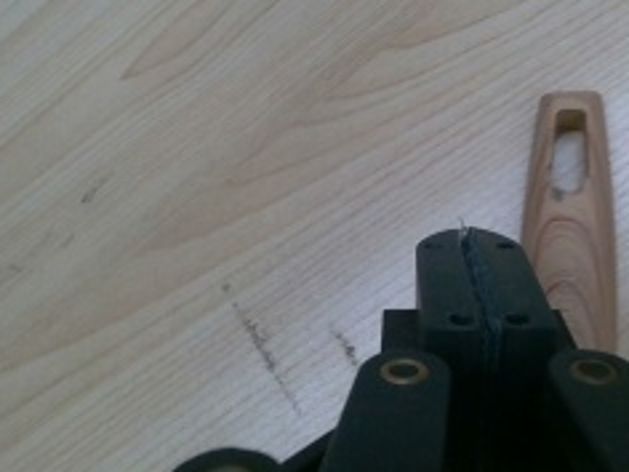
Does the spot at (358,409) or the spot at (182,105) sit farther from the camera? The spot at (182,105)
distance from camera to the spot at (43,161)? 20.5cm
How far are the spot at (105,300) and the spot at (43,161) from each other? 5.4cm
